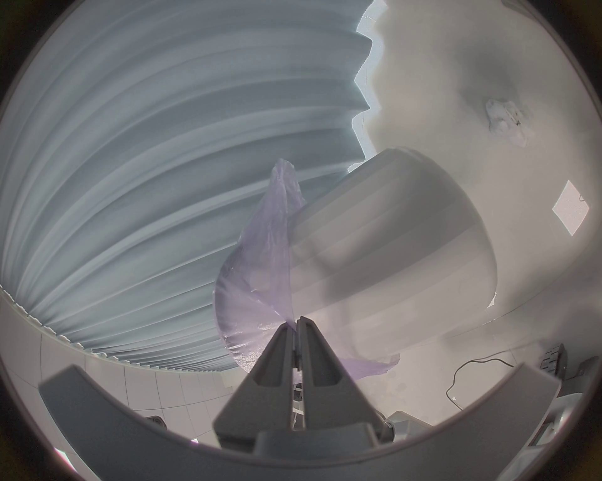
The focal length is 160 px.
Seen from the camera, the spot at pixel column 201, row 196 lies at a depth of 477 millimeters.
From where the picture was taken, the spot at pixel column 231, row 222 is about 601 millimeters away.
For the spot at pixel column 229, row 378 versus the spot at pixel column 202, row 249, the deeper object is the spot at pixel column 229, row 378.
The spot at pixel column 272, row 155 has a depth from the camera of 486 millimeters.
